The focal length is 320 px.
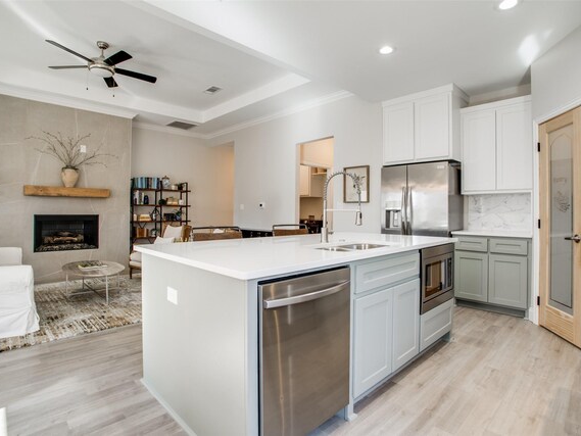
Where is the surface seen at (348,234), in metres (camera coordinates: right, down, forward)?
(0.59, 0.16, 3.23)

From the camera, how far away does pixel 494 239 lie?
3539 millimetres

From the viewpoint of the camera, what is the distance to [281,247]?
209cm

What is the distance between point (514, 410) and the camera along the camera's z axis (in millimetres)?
1808

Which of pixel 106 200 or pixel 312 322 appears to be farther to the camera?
pixel 106 200

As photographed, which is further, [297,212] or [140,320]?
[297,212]

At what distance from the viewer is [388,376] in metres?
2.04

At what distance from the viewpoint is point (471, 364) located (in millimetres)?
2386

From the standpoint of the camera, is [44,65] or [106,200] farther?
[106,200]

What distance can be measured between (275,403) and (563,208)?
10.1ft

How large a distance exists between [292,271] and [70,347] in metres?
2.46

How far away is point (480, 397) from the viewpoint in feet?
6.38

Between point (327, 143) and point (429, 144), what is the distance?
311 centimetres

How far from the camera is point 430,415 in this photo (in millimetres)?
1785

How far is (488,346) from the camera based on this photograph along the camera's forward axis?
2693 mm

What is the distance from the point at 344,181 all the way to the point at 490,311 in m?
2.57

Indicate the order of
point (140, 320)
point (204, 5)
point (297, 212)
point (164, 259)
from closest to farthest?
point (164, 259) → point (204, 5) → point (140, 320) → point (297, 212)

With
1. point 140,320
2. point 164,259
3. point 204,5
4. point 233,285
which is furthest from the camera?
point 140,320

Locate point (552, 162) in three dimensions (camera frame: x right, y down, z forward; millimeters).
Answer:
(2547, -536, 3021)

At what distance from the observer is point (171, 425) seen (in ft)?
5.75

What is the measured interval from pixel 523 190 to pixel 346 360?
10.4 ft

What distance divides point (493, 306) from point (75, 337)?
4.36 m

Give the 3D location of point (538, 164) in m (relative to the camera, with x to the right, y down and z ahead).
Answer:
(2.57, -0.55, 3.23)
